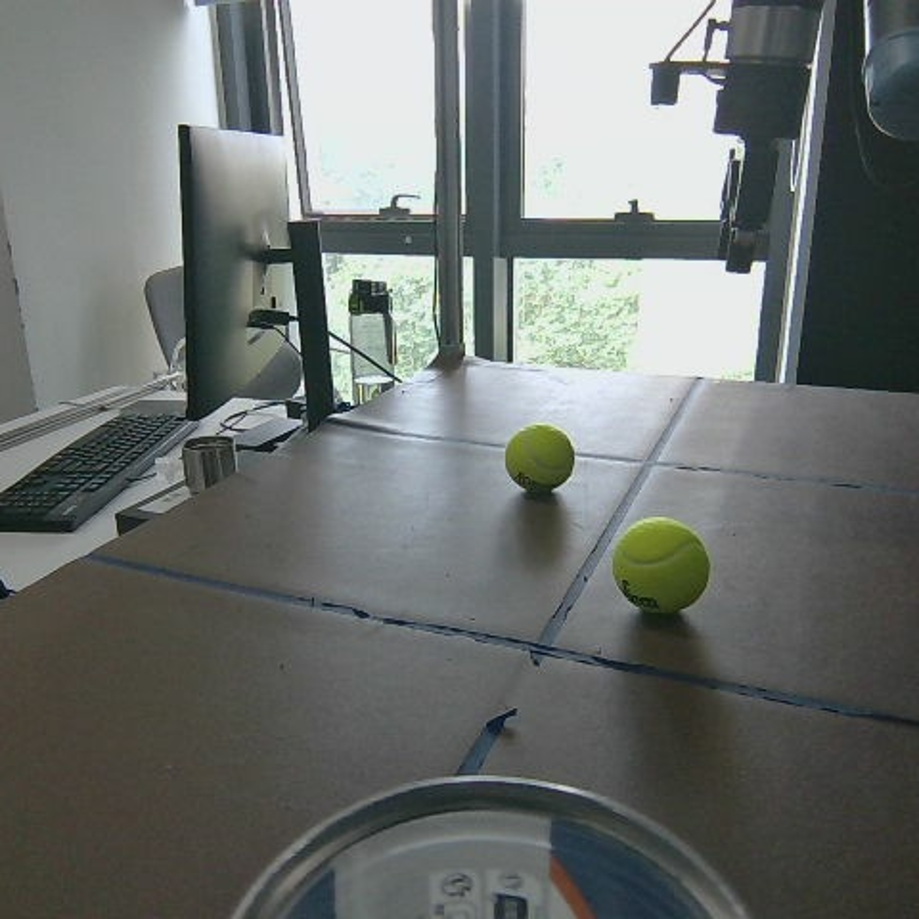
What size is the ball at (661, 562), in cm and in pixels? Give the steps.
Real span ~ 6.6 cm
Opposite edges: (661, 517), (661, 613)
Span in the image = 613 - 517 = 96 px
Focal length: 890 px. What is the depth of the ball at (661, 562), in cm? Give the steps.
Distance from the camera = focal length * real span / span in the image = 890 * 6.6 / 96 = 61.2 cm
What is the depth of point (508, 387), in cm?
127.4
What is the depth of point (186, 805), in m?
0.458
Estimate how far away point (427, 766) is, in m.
0.484
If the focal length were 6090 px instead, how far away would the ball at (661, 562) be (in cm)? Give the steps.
Distance from the camera = focal length * real span / span in the image = 6090 * 6.6 / 96 = 418.7 cm
